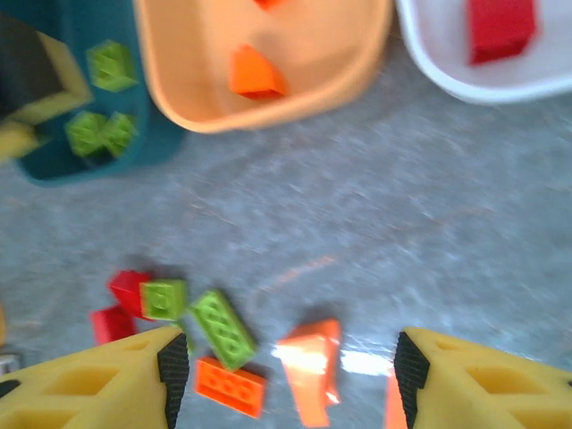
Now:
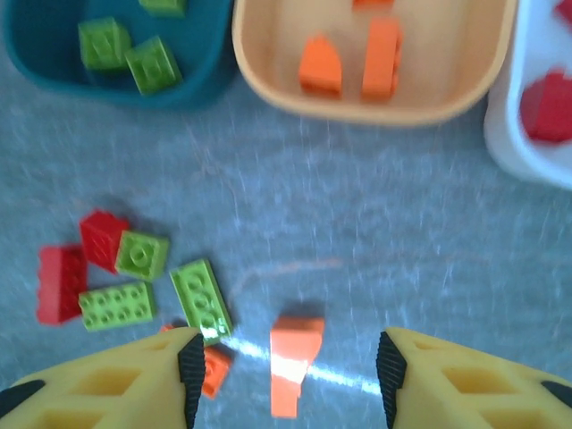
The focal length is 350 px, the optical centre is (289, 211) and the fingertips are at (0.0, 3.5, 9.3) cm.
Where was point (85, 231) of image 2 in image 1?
[115, 291]
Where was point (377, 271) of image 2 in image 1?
[373, 255]
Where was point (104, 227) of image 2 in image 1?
[124, 284]
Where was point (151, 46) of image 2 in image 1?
[114, 119]
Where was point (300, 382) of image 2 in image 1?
[324, 388]
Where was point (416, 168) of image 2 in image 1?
[377, 136]
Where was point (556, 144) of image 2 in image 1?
[518, 53]
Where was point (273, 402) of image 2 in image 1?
[301, 413]
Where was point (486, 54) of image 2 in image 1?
out of view
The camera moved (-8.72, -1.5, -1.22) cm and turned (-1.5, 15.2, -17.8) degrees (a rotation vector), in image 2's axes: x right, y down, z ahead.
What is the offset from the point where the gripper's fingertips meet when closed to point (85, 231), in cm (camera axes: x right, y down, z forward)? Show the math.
Match in image 1: (115, 291)
Lens distortion: small
Corrected for the turn = (115, 291) rotated by (1.5, -15.2, 17.8) degrees = (-39, 212)
Disparity in x = -39 − 85 = -124 px
Pixels from centre = -39 − 289 = -328 px
Depth = (focal length × move right − pixels from centre × move ahead) / disparity = (350 × (-8.72) − (-328) × (-1.22)) / (-124) = (-3052 − 400.16) / (-124) = -3452.16 / (-124) = 27.8 cm
Right of the camera ≈ -16.4 cm
Down from the camera ≈ 1.6 cm
From the fingertips = (right, down, depth) − fingertips = (-16.4, 1.6, 27.8) − (0.0, 3.5, 9.3) = (-16.4, -1.9, 18.5) cm
If I closed now, would that point be between the fingertips? no
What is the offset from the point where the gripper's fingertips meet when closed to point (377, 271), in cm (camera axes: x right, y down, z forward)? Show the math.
Match in image 1: (373, 255)
Lens distortion: small
Corrected for the turn = (373, 255) rotated by (1.5, -15.2, 17.8) degrees = (264, 254)
Disparity in x = 264 − 377 = -113 px
Pixels from centre = 264 − 289 = -25 px
Depth = (focal length × move right − pixels from centre × move ahead) / disparity = (350 × (-8.72) − (-25) × (-1.22)) / (-113) = (-3052 − 30.5) / (-113) = -3082.5 / (-113) = 27.3 cm
Right of the camera = (x − centre x) × depth / focal length = (377 − 289) × 27.3 / 350 = 6.9 cm
Down from the camera = (y − centre y) × depth / focal length = (271 − 211) × 27.3 / 350 = 4.7 cm
From the fingertips = (right, down, depth) − fingertips = (6.9, 4.7, 27.3) − (0.0, 3.5, 9.3) = (6.9, 1.2, 18.0) cm
If I closed now, would that point be between the fingertips? no
